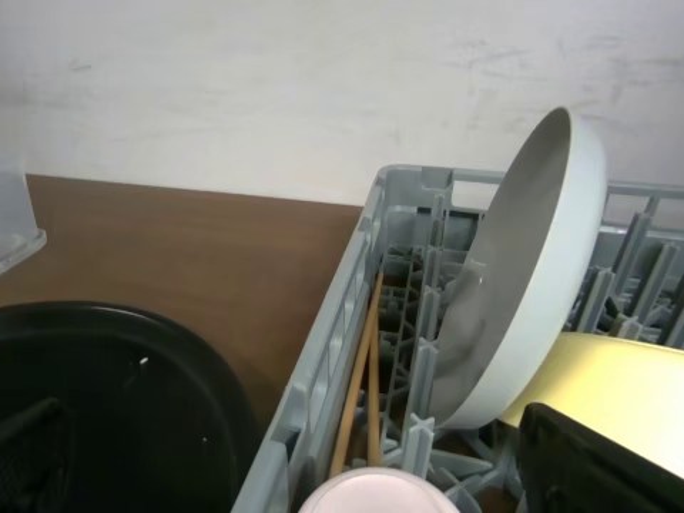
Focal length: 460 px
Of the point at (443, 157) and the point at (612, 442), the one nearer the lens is the point at (612, 442).
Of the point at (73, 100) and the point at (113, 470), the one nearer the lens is the point at (113, 470).
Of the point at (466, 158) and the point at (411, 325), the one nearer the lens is the point at (411, 325).
